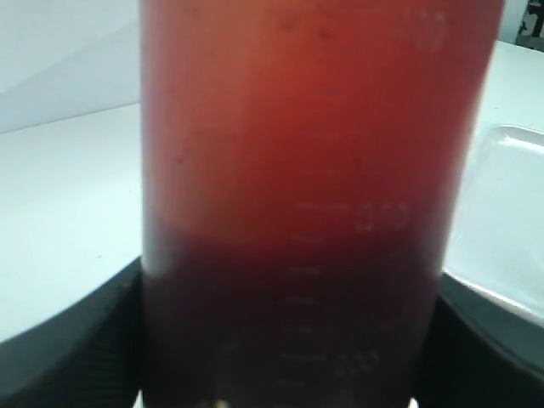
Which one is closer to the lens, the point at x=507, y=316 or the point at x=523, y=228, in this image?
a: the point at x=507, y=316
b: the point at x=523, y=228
a
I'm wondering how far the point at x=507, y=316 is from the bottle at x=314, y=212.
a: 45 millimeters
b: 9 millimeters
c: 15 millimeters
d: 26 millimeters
a
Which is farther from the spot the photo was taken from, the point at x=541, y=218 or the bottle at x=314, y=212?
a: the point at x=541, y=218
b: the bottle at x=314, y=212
a
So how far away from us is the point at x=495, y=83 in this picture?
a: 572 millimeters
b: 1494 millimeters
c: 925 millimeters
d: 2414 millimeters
a
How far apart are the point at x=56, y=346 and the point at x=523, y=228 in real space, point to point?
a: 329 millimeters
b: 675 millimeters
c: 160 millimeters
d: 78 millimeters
a
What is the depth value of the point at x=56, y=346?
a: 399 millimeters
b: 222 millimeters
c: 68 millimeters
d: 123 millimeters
c
